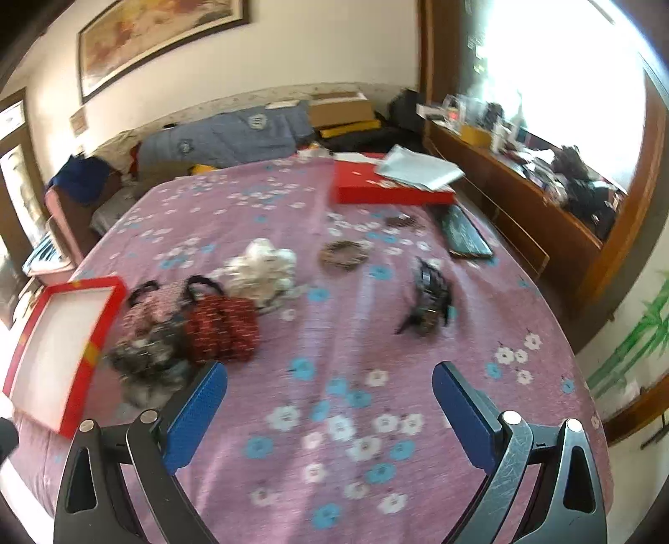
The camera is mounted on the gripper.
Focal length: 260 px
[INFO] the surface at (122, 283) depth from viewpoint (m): 0.31
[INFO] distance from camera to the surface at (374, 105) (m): 1.45
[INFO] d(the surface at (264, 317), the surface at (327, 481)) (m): 0.19
